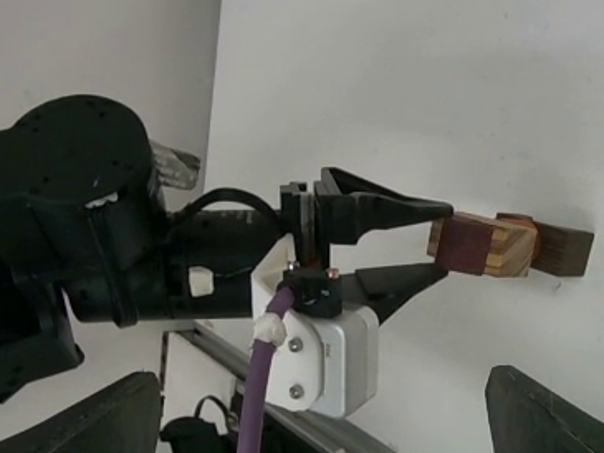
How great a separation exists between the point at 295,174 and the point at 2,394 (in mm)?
422

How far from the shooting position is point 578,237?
0.400 m

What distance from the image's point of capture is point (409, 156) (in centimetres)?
55.6

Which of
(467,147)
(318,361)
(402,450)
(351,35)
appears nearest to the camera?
(318,361)

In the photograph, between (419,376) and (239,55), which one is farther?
(239,55)

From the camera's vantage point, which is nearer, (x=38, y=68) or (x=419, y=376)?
(x=419, y=376)

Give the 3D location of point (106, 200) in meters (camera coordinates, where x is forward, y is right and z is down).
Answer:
(0.259, -0.075, -0.009)

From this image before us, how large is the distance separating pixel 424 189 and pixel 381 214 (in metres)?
0.218

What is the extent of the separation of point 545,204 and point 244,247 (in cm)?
23.4

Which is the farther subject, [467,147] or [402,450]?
[402,450]

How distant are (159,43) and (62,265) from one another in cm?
65.7

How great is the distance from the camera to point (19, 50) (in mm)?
800

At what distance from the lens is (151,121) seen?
0.903m

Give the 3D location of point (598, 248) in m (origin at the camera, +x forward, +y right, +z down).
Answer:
(0.408, 0.190, 0.014)

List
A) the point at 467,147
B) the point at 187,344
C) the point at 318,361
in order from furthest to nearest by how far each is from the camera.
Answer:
the point at 187,344, the point at 467,147, the point at 318,361

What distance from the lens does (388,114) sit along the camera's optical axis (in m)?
0.582

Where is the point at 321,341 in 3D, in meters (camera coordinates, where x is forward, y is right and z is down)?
(0.243, 0.008, 0.043)

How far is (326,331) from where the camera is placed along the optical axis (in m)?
0.241

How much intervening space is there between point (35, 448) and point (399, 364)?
0.485m

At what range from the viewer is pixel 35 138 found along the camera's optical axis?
270 millimetres

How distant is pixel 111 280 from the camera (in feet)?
0.996

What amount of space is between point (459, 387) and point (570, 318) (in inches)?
4.56

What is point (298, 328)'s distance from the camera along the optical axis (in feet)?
0.797
